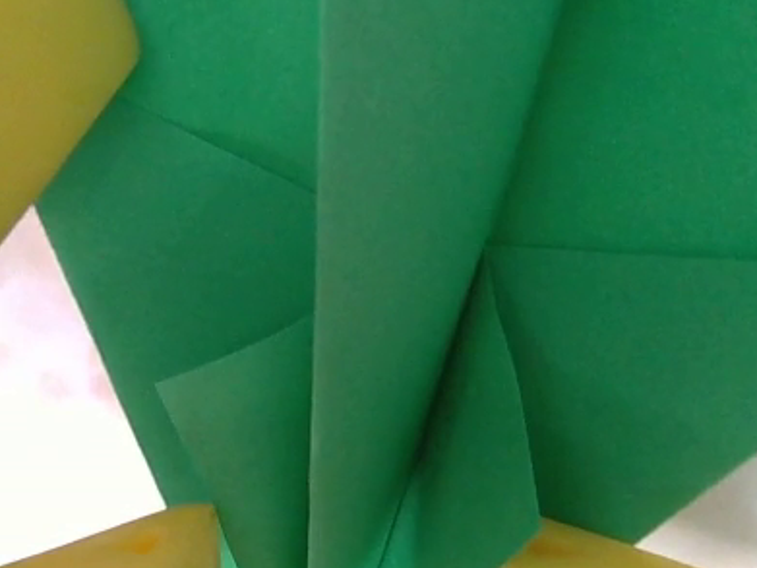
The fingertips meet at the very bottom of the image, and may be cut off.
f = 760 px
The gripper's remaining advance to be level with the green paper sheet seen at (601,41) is 0.016 m.
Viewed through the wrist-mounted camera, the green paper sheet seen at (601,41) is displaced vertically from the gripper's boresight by 0.057 m up.
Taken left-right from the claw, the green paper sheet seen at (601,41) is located 0.028 m right.
